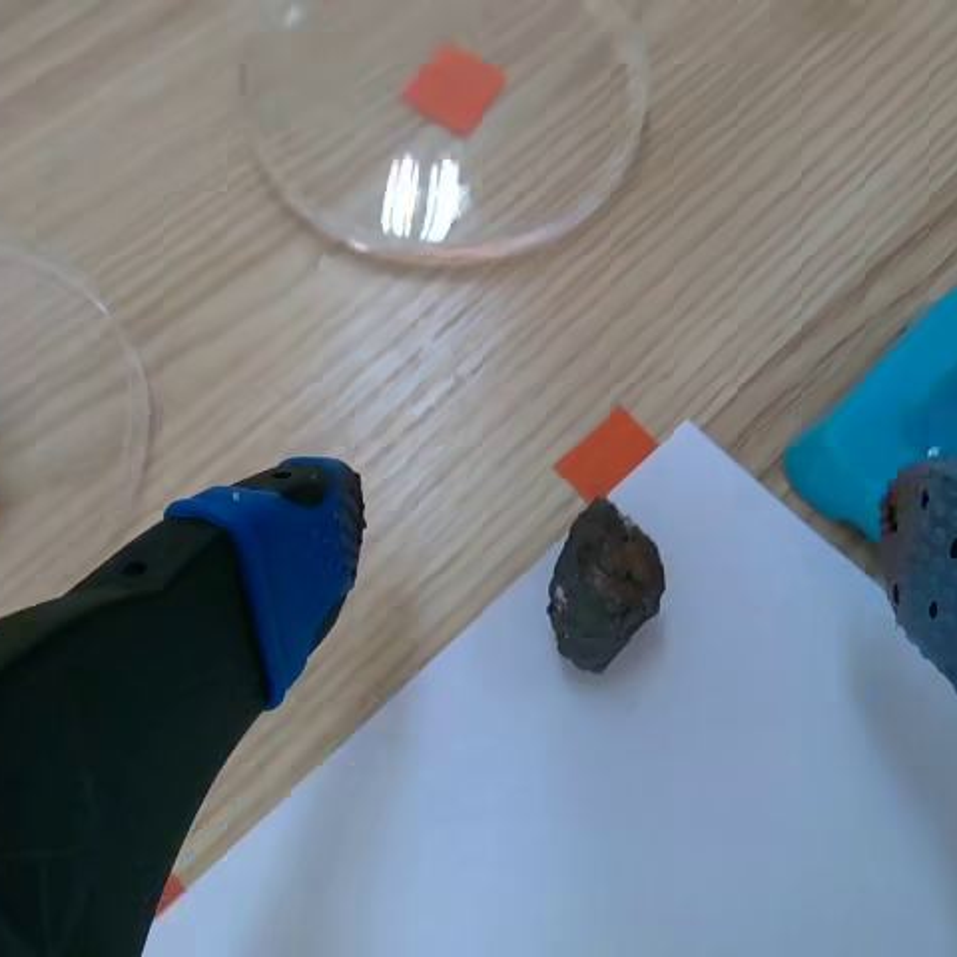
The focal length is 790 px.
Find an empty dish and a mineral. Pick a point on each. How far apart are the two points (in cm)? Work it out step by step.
Empty dish: at (557, 102), depth ≈ 18.0 cm
Mineral: at (605, 583), depth ≈ 12.5 cm
Offset in the image plane ≈ 10.5 cm
Depth offset = 18.0 - 12.5 = 5.5 cm
Distance = √(offset in the image plane² + depth offset²) = √(10.5² + 5.5²) = 11.9 cm
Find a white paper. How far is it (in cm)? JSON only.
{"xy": [666, 840], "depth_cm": 13.1}
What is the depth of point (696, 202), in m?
0.174
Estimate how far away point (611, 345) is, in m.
0.162
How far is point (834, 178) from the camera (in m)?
0.178
